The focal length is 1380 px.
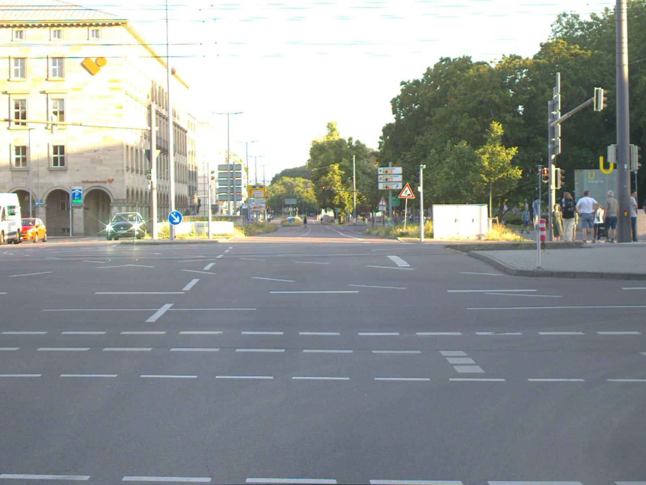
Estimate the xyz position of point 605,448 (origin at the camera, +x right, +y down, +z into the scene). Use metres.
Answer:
(1.84, 1.33, 9.04)

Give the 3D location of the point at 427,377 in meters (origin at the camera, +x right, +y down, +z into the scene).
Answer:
(0.96, 1.22, 12.68)

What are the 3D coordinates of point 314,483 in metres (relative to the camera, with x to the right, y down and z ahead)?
(-0.05, 1.38, 7.98)

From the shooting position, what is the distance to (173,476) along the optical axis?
8.02m

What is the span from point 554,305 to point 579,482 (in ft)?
40.6

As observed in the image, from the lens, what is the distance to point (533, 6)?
36489 mm

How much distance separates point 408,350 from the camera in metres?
14.9

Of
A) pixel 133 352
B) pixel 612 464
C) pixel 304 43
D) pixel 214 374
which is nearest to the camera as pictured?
pixel 612 464

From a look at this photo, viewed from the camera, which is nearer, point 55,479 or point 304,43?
point 55,479

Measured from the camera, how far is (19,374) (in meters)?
12.5

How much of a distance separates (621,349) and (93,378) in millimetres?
5971

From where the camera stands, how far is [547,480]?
8.07 meters

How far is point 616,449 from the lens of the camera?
919cm

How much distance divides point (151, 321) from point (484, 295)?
6457mm

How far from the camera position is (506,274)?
26819 millimetres

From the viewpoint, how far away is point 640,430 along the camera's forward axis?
992cm

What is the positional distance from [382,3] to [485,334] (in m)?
20.7

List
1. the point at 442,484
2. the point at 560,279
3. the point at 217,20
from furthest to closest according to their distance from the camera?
the point at 217,20
the point at 560,279
the point at 442,484

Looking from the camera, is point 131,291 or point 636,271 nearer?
point 131,291

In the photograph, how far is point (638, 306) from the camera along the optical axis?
1989 centimetres

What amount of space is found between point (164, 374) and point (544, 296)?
10.4 meters

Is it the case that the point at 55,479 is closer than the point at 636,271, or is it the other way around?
the point at 55,479

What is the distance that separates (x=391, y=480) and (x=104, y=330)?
30.7 feet
